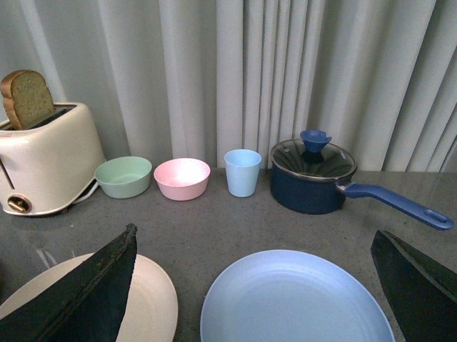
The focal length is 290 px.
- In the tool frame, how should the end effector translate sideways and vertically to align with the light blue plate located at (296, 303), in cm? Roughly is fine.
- right: 8 cm and down: 27 cm
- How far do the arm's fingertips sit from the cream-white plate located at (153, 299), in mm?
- about 324 mm
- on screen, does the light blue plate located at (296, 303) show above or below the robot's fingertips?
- below
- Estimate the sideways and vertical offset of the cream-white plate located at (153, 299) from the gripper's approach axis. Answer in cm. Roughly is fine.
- left: 11 cm and down: 26 cm
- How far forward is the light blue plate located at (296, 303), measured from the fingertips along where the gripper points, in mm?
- about 168 mm
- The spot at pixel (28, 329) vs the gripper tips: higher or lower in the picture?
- lower
